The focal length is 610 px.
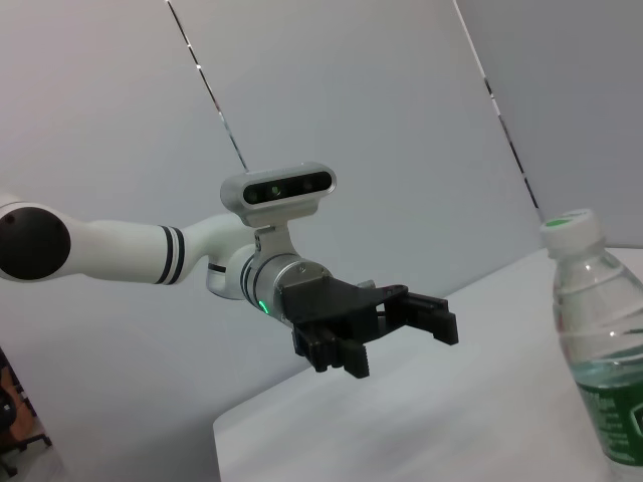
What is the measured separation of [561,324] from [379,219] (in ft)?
1.859

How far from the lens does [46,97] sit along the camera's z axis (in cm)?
82.1

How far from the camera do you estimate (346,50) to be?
91.1 centimetres

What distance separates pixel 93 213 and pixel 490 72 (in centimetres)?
61.9

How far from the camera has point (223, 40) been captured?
0.870 meters

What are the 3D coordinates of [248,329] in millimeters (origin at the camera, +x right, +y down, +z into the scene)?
(-117, 128, 891)

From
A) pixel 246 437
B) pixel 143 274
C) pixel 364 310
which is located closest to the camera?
pixel 364 310

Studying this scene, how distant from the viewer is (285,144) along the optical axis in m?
0.899

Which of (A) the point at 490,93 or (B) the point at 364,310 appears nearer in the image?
(B) the point at 364,310

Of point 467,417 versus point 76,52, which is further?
point 76,52

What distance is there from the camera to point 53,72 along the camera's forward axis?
822mm

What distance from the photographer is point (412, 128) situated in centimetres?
94.0

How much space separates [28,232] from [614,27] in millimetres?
627

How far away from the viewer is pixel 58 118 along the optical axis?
0.825 metres

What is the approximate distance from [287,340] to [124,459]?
0.277 meters

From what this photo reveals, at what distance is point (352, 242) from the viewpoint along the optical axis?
0.930 m

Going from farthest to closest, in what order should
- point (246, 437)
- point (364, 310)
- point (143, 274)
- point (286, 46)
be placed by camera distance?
point (286, 46), point (246, 437), point (143, 274), point (364, 310)

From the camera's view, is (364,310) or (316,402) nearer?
(364,310)

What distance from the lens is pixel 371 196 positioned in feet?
3.058

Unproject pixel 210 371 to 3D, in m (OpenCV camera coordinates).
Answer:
(-0.169, 0.185, 0.876)

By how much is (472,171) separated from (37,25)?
656 millimetres

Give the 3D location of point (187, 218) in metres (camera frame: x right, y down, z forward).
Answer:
(-0.201, -0.034, 0.868)

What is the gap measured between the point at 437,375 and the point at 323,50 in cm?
50.3
